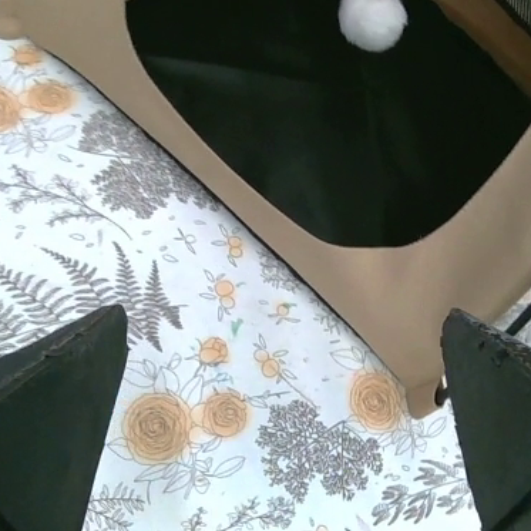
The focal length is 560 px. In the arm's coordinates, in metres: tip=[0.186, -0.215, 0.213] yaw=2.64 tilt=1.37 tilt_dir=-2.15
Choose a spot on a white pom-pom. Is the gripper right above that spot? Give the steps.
White pom-pom: at (373, 13)
Where the gripper would land: (157, 438)
Offset right in the picture ≈ 0.076 m
Offset up in the picture ≈ 0.222 m
Picture right, in the arm's axes = (cos(yaw), sin(yaw)) = (cos(2.64), sin(2.64)) = (-0.877, 0.481)
Picture up, in the arm's axes = (-sin(yaw), cos(yaw)) = (-0.481, -0.877)
Move = offset right · picture right + offset up · picture up = 0.076 · (-0.877, 0.481) + 0.222 · (-0.481, -0.877) = (-0.173, -0.158) m
Goal = tip + move = (0.186, -0.215) + (-0.173, -0.158) = (0.013, -0.373) m
Length of the move = √((-0.173)² + (-0.158)²) = 0.234 m
Lined up (within 0.02 m)? 0.234 ≥ 0.02, so no
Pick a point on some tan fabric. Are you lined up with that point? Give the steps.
Tan fabric: at (487, 255)
Where the gripper would land: (157, 438)
Offset right in the picture ≈ 0.147 m
Offset up in the picture ≈ 0.085 m
Picture right, in the arm's axes = (cos(yaw), sin(yaw)) = (cos(2.64), sin(2.64)) = (-0.877, 0.481)
Picture up, in the arm's axes = (-sin(yaw), cos(yaw)) = (-0.481, -0.877)
Move = offset right · picture right + offset up · picture up = 0.147 · (-0.877, 0.481) + 0.085 · (-0.481, -0.877) = (-0.170, -0.004) m
Goal = tip + move = (0.186, -0.215) + (-0.170, -0.004) = (0.016, -0.219) m
Length of the move = √((-0.170)² + (-0.004)²) = 0.170 m
Lined up (within 0.02 m)? 0.170 ≥ 0.02, so no
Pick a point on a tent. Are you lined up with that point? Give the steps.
Tent: at (439, 172)
Where the gripper would land: (157, 438)
Offset right in the picture ≈ 0.218 m
Offset up in the picture ≈ 0.238 m
Picture right, in the arm's axes = (cos(yaw), sin(yaw)) = (cos(2.64), sin(2.64)) = (-0.877, 0.481)
Picture up, in the arm's axes = (-sin(yaw), cos(yaw)) = (-0.481, -0.877)
Move = offset right · picture right + offset up · picture up = 0.218 · (-0.877, 0.481) + 0.238 · (-0.481, -0.877) = (-0.306, -0.104) m
Goal = tip + move = (0.186, -0.215) + (-0.306, -0.104) = (-0.120, -0.319) m
Length of the move = √((-0.306)² + (-0.104)²) = 0.323 m
Lined up (within 0.02 m)? 0.323 ≥ 0.02, so no
